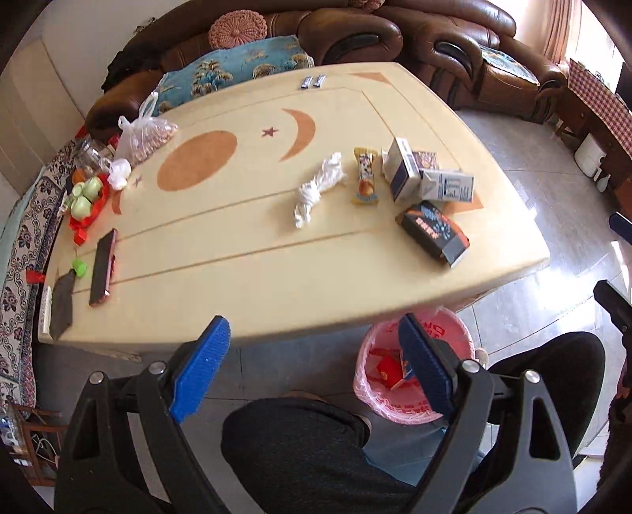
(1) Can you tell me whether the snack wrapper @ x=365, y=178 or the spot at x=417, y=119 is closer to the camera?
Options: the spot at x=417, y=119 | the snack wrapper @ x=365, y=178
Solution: the snack wrapper @ x=365, y=178
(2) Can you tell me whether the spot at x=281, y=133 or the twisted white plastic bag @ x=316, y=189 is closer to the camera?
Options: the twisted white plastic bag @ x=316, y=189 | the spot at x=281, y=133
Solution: the twisted white plastic bag @ x=316, y=189
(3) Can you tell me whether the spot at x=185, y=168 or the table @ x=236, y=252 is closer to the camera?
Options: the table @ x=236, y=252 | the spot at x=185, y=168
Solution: the table @ x=236, y=252
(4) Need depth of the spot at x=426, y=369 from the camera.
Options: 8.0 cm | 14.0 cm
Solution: 8.0 cm
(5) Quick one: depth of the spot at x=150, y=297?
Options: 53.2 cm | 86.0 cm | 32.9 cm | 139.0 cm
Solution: 32.9 cm
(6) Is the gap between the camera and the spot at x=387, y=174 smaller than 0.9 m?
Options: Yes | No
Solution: Yes
